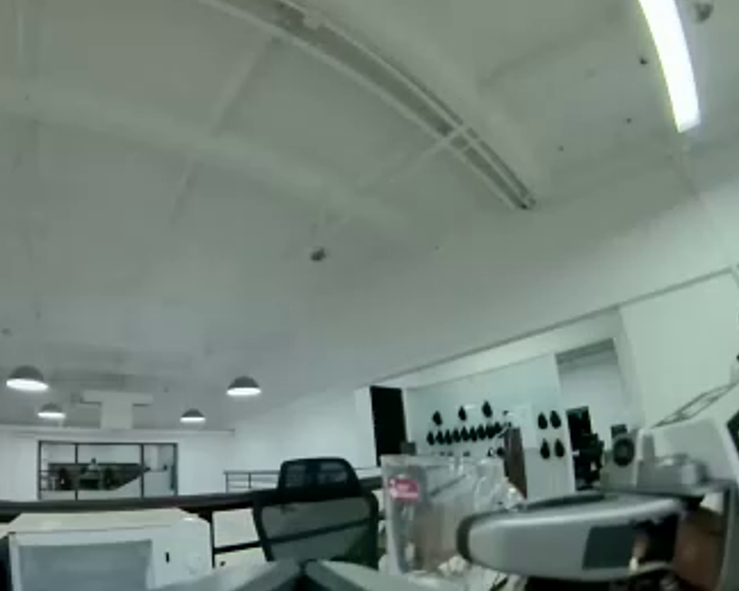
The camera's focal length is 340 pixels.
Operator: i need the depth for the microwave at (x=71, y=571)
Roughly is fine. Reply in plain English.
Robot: Around 0.5m.
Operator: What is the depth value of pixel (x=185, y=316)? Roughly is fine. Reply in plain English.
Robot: Roughly 4.7m from the viewpoint.
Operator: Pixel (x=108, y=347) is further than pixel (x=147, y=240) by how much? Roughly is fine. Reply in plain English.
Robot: Approximately 1.5m.
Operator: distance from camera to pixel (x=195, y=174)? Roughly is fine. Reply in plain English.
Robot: I'd say 2.9m.
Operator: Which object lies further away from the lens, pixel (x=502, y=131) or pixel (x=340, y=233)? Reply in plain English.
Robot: The farther one is pixel (x=340, y=233).
